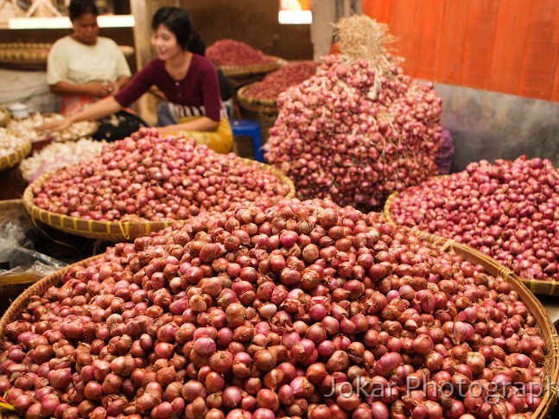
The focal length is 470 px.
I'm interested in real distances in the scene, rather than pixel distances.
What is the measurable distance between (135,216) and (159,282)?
90 centimetres

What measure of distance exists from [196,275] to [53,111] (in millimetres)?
4776

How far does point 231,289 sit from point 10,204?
1941mm

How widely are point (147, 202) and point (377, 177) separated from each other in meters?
1.25

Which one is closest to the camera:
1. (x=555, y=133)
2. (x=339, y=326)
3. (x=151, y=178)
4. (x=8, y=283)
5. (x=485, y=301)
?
(x=339, y=326)

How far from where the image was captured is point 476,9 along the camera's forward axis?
3138 mm

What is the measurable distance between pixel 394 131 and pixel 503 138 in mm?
1048

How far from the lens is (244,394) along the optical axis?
42.1 inches

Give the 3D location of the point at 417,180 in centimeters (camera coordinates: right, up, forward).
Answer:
(81, 17, 278)

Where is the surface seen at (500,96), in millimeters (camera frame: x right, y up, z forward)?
(1453, 743, 3093)

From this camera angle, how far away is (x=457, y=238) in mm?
2152

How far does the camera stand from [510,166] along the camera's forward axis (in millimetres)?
2354

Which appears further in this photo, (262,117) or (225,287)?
(262,117)

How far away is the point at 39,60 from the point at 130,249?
4056mm

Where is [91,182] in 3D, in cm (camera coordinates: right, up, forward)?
(-92, 13, 232)

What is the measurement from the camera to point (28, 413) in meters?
1.17

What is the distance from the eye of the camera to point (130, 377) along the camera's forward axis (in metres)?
1.18

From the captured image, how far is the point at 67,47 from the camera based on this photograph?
4660 mm

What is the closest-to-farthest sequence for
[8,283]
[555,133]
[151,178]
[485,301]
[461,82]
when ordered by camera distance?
[485,301], [8,283], [151,178], [555,133], [461,82]

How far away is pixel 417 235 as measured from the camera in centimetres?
207

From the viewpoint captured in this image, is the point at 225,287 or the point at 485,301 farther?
the point at 485,301

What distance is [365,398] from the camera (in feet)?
3.70

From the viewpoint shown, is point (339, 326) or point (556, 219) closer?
point (339, 326)
